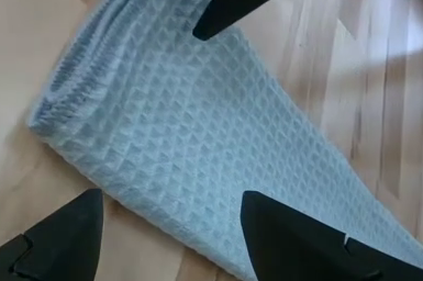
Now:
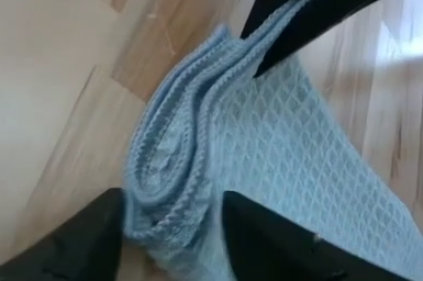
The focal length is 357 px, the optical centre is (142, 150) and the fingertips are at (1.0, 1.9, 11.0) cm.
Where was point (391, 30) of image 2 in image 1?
[349, 29]
